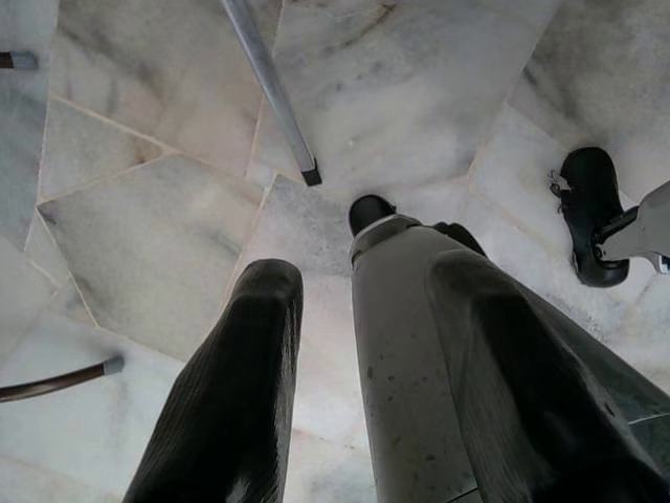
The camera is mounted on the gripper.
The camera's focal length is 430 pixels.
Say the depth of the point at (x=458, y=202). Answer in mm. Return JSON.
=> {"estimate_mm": 614}
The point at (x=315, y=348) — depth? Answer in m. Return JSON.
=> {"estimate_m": 0.665}
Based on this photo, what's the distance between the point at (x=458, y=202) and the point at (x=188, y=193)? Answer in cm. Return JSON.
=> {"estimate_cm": 39.8}
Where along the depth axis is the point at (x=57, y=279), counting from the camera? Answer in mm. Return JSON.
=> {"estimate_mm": 672}
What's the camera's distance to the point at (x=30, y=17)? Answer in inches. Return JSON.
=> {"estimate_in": 23.7}
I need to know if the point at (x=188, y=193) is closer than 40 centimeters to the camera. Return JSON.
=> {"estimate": false}
